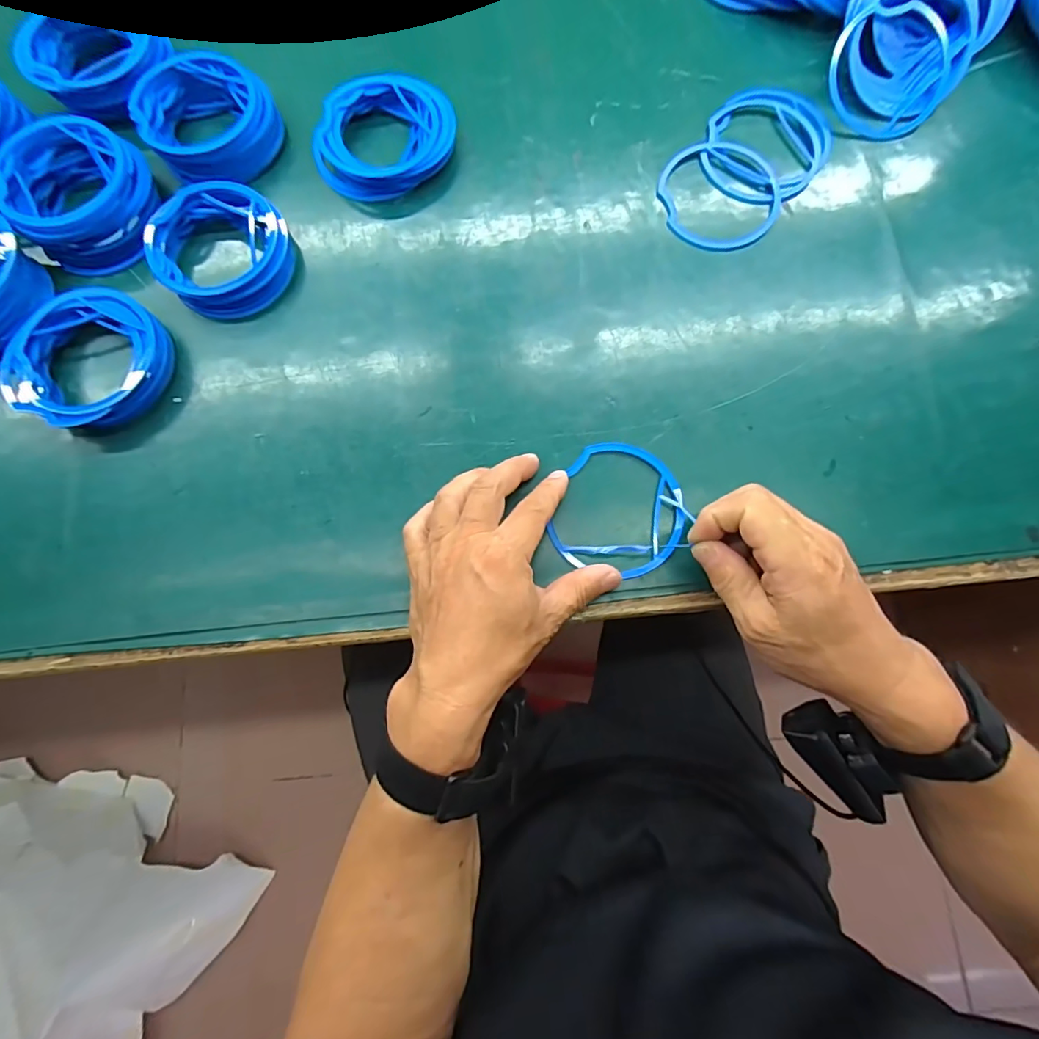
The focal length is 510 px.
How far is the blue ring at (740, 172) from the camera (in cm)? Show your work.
Opposite edges: (655, 196), (780, 196)
Physical span ≈ 9.8 cm
Span in the image = 780 - 655 = 125 px
Distance = focal length * physical span / span in the image = 510 * 9.8 / 125 = 40.0 cm
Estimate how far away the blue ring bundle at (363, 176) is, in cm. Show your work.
Opposite edges: (312, 138), (456, 138)
Physical span ≈ 11.4 cm
Span in the image = 456 - 312 = 144 px
Distance = focal length * physical span / span in the image = 510 * 11.4 / 144 = 40.4 cm
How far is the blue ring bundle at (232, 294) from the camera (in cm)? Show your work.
Opposite edges: (144, 252), (298, 253)
Physical span ≈ 11.5 cm
Span in the image = sqrt((298 - 144)^2 + (253 - 252)^2) = 154 px
Distance = focal length * physical span / span in the image = 510 * 11.5 / 154 = 38.1 cm
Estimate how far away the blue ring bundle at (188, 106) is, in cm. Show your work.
Opposite edges: (130, 119), (282, 119)
Physical span ≈ 12.0 cm
Span in the image = 282 - 130 = 152 px
Distance = focal length * physical span / span in the image = 510 * 12.0 / 152 = 40.3 cm
